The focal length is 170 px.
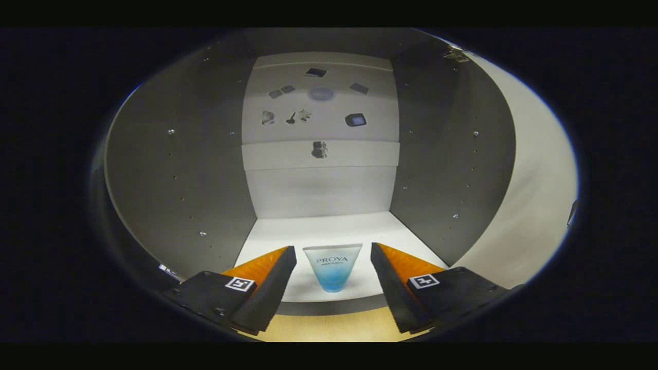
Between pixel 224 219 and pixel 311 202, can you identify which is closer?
pixel 224 219

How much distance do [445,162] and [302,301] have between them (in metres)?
0.338

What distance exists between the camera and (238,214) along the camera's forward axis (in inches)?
11.99

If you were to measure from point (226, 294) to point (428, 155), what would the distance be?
0.356 meters

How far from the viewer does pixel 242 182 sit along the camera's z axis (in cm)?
34.0

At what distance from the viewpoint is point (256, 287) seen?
7.3cm

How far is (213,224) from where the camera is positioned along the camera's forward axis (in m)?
0.204

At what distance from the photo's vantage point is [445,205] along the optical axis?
24.5cm

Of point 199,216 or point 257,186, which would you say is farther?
point 257,186

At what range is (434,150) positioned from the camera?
0.863 feet

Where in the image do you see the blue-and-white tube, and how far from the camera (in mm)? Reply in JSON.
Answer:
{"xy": [332, 269], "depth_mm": 157}

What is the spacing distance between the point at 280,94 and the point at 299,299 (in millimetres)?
462

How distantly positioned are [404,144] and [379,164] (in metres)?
0.086

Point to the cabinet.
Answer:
(180, 180)

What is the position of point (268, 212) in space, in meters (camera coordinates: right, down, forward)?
(-0.171, 0.062, 0.416)

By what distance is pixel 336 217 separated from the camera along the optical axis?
0.447m

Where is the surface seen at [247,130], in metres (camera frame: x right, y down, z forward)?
(-0.197, -0.160, 0.326)

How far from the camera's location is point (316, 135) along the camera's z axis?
36.7 centimetres

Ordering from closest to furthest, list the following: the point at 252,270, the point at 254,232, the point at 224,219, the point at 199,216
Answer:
the point at 252,270 < the point at 199,216 < the point at 224,219 < the point at 254,232
